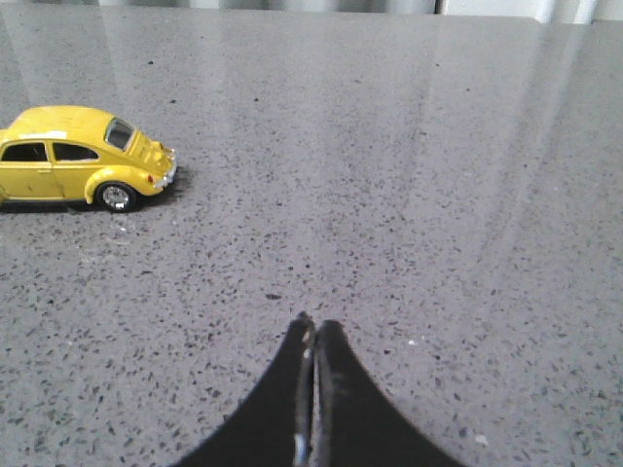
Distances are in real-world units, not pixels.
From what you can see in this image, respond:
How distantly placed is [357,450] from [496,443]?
10.2cm

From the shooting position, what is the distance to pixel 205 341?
173 millimetres

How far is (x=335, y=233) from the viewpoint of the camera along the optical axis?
229 mm

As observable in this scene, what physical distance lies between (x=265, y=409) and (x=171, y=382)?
9.4 cm

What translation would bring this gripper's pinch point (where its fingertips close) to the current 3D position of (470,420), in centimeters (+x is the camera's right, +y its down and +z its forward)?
(4.8, 3.1, 3.4)

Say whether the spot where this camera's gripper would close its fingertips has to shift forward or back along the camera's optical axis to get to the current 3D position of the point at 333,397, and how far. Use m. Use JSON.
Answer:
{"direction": "back", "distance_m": 0.038}

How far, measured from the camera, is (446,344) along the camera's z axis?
176 millimetres

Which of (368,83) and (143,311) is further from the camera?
(368,83)

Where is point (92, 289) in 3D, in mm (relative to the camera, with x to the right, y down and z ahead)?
(-90, 27, 194)

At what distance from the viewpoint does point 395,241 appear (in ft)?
0.739

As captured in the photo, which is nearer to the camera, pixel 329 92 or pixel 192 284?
pixel 192 284

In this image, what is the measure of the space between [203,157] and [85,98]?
0.434 ft

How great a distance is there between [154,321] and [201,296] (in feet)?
0.066

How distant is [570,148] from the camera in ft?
1.023

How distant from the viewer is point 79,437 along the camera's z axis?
143 millimetres

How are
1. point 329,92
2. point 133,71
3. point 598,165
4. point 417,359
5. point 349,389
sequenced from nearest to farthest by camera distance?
point 349,389 → point 417,359 → point 598,165 → point 329,92 → point 133,71

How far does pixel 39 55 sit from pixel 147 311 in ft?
1.166

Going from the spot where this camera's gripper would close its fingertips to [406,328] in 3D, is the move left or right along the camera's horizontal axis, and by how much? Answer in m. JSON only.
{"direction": "right", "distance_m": 0.034}

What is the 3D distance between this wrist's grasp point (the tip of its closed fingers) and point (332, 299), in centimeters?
7.6

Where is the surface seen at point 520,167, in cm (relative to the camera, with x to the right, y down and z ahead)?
(12.3, -3.3, 28.8)

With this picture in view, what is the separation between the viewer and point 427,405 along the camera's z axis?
0.155 m

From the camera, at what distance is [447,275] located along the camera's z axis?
207mm

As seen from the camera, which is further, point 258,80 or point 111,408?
point 258,80

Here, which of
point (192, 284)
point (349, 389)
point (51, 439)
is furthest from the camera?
point (192, 284)

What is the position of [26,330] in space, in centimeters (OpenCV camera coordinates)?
(-10.5, 3.9, 17.5)

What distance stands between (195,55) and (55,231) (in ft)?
0.893

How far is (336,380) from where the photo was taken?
84mm
